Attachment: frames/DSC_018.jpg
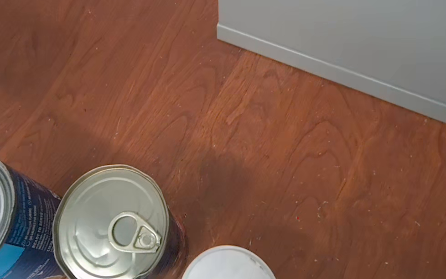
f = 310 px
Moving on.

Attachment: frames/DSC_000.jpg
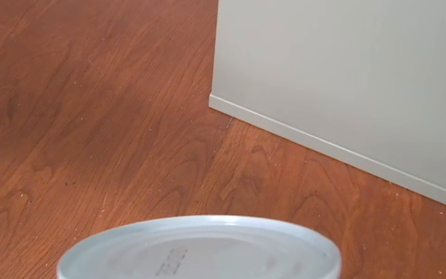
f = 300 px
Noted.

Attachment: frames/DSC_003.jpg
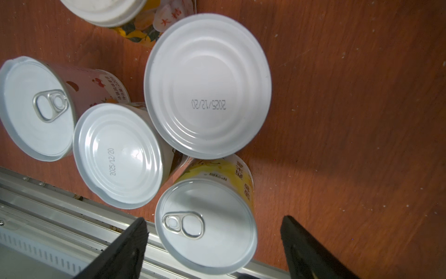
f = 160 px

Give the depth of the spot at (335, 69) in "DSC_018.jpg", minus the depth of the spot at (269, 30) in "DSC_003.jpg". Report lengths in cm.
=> 19.6 cm
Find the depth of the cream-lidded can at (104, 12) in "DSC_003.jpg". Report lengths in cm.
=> About 8.0 cm
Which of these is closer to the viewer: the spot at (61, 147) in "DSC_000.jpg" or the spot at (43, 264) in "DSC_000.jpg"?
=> The spot at (43, 264) in "DSC_000.jpg"
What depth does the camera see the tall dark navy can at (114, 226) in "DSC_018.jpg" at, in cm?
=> About 17.6 cm
